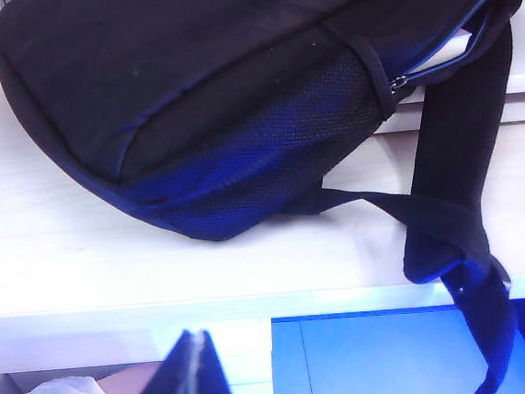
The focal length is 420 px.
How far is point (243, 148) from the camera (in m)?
0.25
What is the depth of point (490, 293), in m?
0.22
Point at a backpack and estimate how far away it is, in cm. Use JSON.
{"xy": [197, 86], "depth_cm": 24.5}
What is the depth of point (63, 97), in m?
0.27
